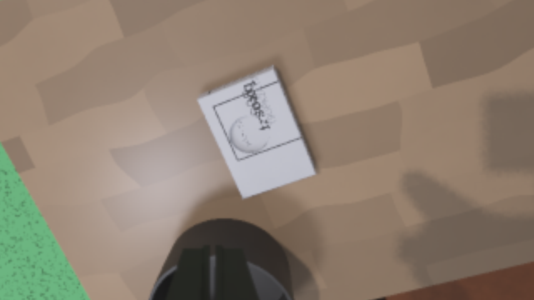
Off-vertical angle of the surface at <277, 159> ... 90°
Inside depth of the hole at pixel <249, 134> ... 0.5 centimetres
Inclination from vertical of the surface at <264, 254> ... 3°
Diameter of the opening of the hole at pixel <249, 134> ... 2.7 centimetres
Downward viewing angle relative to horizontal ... 68°
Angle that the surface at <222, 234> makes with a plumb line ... 4°
